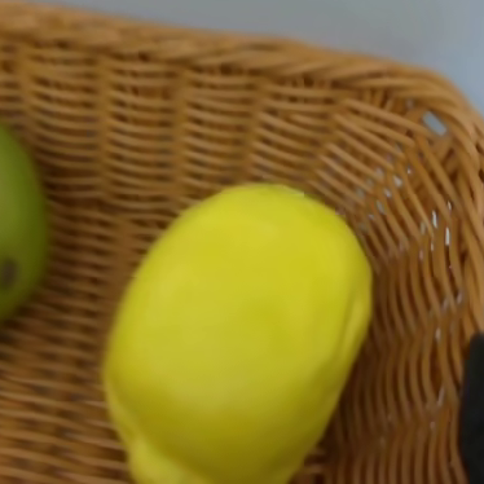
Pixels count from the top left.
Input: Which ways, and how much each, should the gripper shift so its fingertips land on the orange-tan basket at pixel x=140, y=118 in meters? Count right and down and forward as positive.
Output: -0.003, 0.000, 0.126
